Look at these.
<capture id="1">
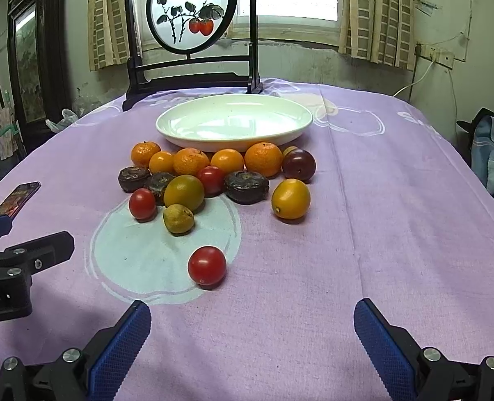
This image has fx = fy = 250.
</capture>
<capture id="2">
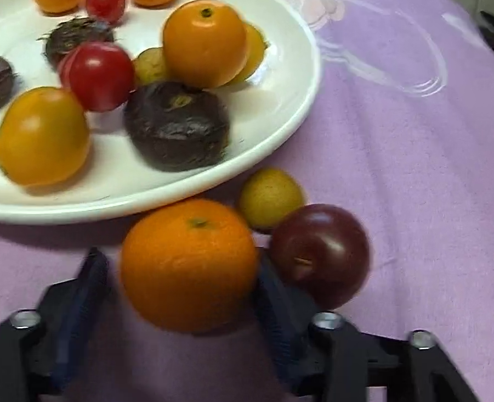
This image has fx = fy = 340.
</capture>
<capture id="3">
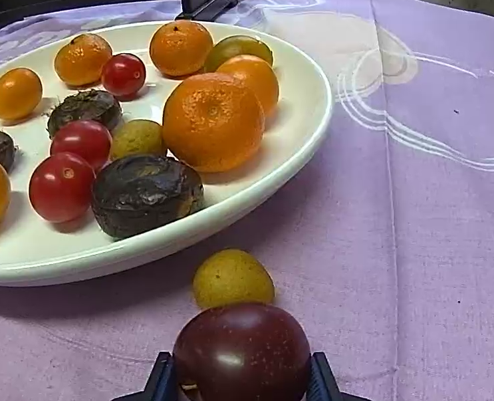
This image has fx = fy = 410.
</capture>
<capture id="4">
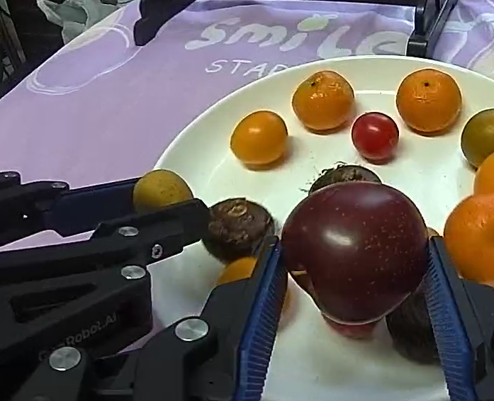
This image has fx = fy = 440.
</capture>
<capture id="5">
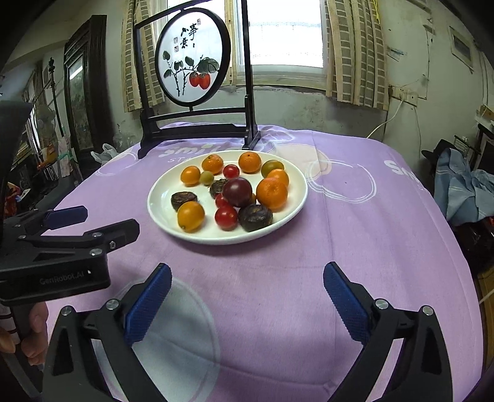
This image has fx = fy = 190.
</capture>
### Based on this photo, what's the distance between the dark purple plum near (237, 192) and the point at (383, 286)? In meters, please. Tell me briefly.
I get 0.216 meters.

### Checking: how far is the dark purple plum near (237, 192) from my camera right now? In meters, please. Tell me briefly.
I'd estimate 0.240 meters.

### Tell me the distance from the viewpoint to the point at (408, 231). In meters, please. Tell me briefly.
0.220 meters from the camera.

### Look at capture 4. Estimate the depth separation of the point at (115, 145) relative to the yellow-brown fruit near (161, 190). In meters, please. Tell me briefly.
It's 0.182 meters deeper.

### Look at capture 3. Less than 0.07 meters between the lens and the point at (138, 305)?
no

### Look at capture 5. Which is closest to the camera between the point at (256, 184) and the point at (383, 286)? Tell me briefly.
the point at (383, 286)

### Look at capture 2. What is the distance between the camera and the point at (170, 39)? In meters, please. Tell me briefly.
Roughly 0.121 meters.

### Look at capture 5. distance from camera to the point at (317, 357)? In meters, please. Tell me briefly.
The point at (317, 357) sits about 0.127 meters away.

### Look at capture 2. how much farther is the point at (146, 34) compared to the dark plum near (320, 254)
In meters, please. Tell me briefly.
0.091 meters behind.

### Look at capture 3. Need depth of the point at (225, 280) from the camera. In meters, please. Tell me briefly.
Roughly 0.131 meters.

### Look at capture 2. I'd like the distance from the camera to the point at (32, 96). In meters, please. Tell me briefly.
The camera is 0.099 meters from the point at (32, 96).

